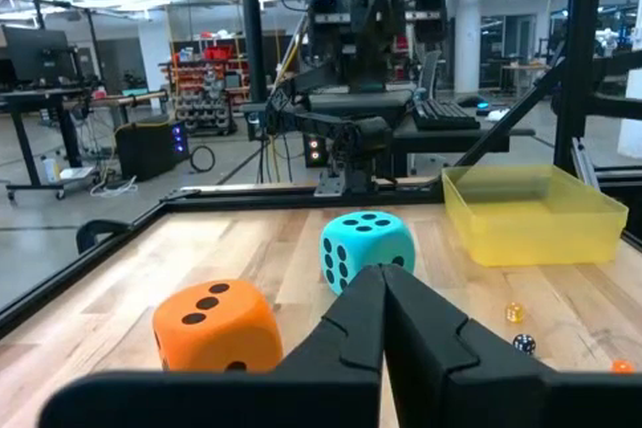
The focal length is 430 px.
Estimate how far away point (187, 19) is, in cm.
484.7
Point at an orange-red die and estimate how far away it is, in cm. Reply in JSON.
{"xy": [219, 323], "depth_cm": 30.2}
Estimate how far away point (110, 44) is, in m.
4.871
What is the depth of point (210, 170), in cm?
448.0
